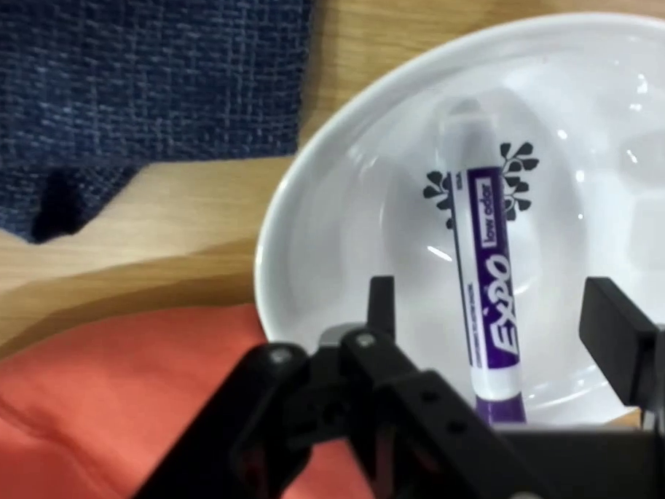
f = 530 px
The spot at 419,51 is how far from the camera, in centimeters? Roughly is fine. 17
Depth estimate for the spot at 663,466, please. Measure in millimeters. 75
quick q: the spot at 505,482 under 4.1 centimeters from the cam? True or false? False.
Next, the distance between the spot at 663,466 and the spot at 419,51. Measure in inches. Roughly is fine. 5
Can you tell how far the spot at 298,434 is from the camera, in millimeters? 117
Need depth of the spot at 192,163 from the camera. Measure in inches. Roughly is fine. 8
